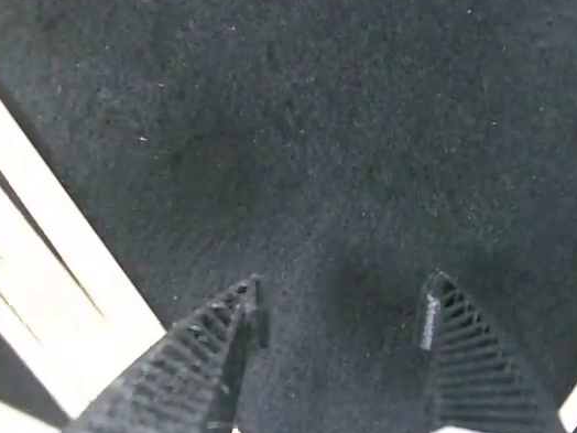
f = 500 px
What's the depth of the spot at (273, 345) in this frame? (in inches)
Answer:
6
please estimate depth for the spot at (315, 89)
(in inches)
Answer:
6
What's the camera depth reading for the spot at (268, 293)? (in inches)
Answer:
6
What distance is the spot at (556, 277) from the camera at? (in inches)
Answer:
6
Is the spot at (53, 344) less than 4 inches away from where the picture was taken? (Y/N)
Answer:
N
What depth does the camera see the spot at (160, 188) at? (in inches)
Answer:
6
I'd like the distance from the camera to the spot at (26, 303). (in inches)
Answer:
6
